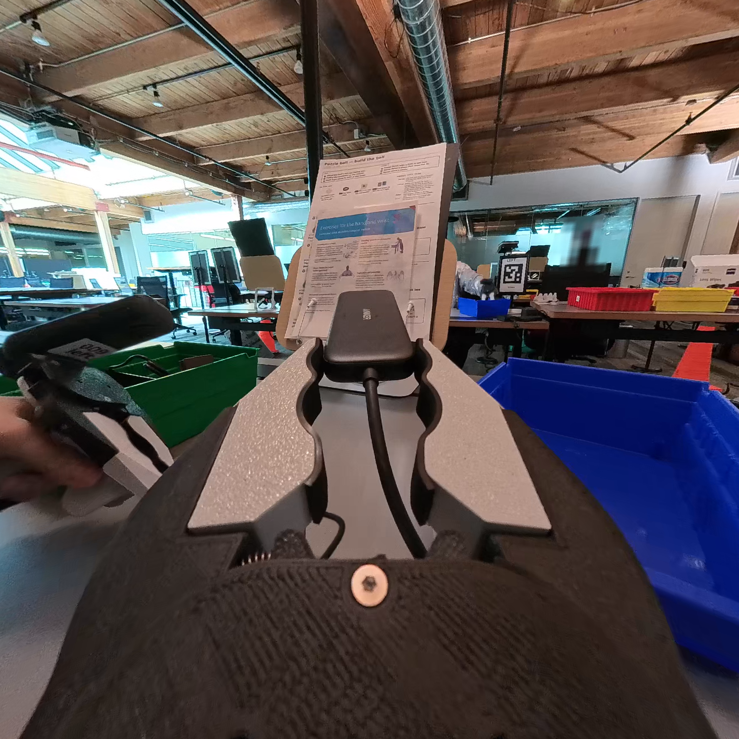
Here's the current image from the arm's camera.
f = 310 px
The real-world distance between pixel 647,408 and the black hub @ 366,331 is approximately 0.420 m.
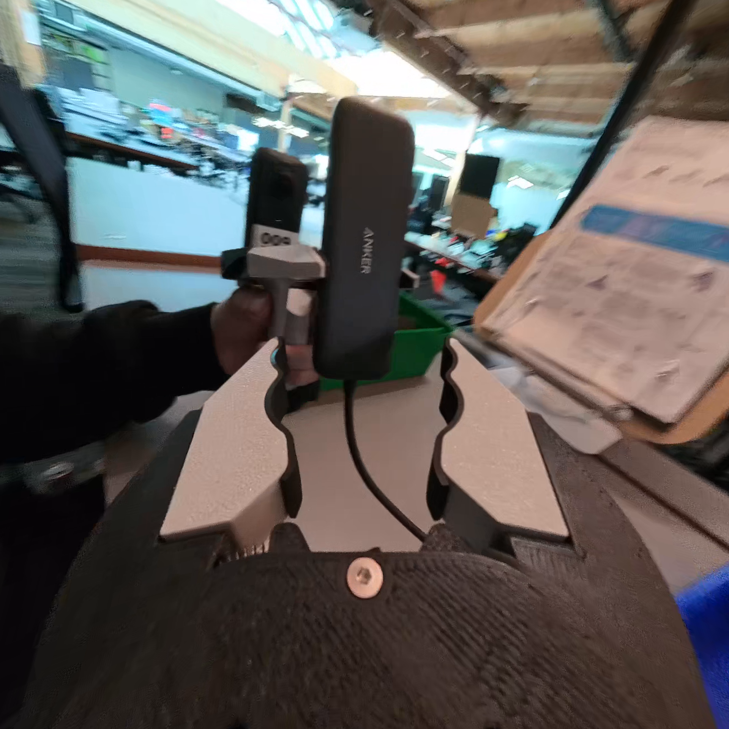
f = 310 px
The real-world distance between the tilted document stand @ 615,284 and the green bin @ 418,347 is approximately 0.308 m.
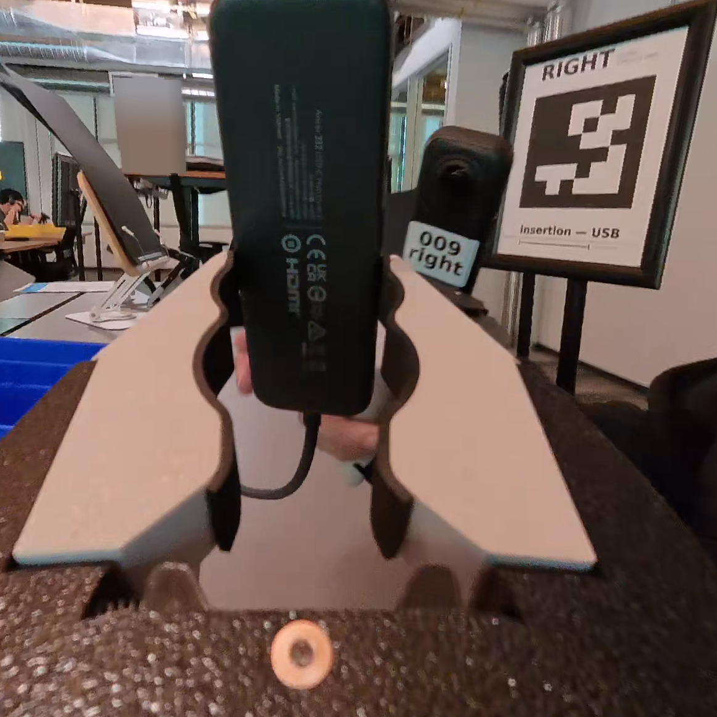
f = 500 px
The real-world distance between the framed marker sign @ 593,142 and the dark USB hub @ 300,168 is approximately 0.653 m.
